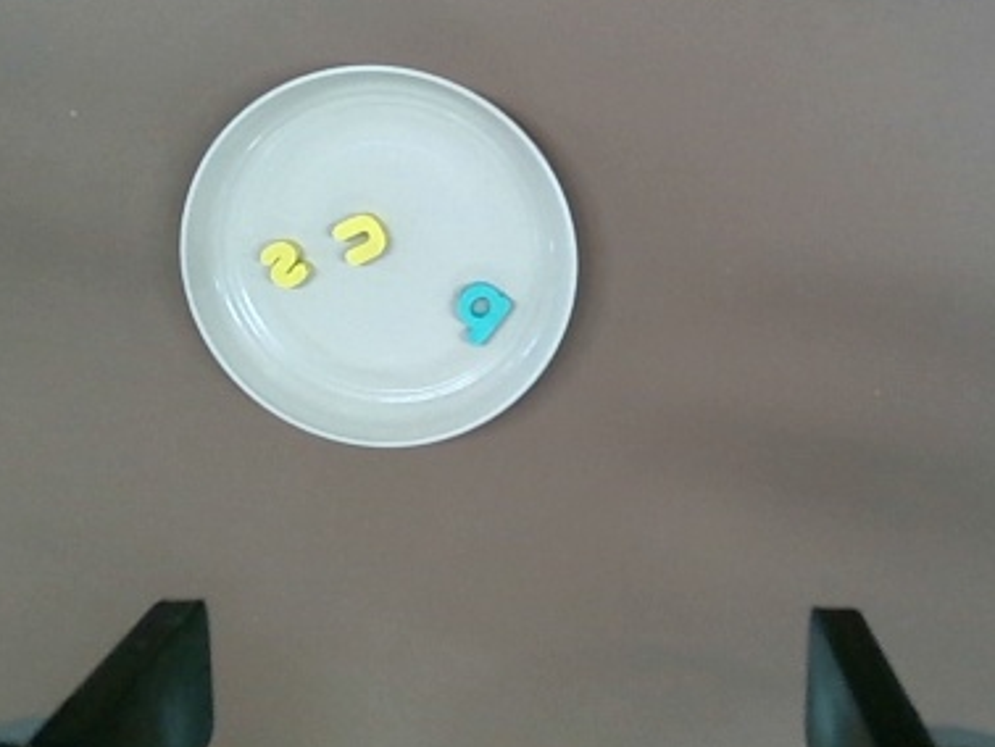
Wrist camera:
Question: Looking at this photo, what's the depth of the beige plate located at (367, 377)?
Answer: Its depth is about 54.9 cm.

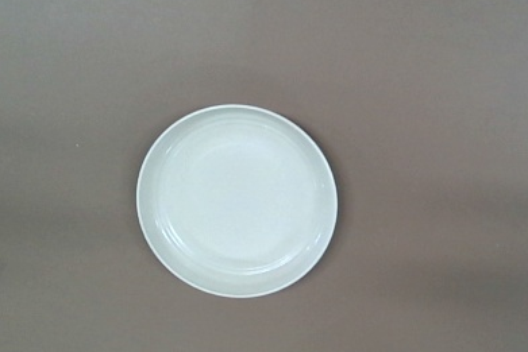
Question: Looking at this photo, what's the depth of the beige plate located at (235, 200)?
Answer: Its depth is about 53.9 cm.

